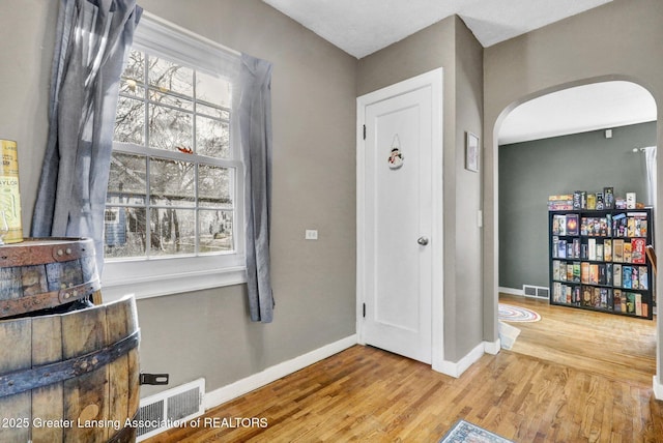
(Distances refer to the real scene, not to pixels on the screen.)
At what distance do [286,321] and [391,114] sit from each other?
5.96 ft

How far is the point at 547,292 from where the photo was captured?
4.68 meters

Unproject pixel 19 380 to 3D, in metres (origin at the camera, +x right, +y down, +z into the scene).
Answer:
(-0.59, 0.30, 0.60)

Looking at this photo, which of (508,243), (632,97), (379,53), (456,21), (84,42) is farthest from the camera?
(508,243)

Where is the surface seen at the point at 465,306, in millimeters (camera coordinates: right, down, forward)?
(1009, 643, 2391)

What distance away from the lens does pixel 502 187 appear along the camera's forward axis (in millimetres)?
5211

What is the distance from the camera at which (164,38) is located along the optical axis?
5.51 ft

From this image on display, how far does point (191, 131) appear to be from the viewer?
186 centimetres

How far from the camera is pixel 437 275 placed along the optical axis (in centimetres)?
231

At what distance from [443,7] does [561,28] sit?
0.91 m

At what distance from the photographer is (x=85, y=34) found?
1.34m

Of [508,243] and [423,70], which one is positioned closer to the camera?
[423,70]

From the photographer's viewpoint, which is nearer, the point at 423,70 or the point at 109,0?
the point at 109,0

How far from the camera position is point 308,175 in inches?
93.4

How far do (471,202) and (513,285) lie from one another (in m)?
3.34

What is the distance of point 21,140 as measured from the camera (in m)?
1.26

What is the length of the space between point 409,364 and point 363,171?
160 cm

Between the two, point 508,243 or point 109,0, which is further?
point 508,243

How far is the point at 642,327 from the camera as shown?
11.2ft

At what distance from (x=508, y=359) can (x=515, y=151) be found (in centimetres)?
374

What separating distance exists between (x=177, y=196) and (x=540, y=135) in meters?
5.02

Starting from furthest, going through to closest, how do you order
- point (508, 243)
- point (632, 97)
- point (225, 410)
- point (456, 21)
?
point (508, 243) > point (632, 97) > point (456, 21) > point (225, 410)

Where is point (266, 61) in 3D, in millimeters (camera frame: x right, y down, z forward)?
(-420, -1039, 2064)
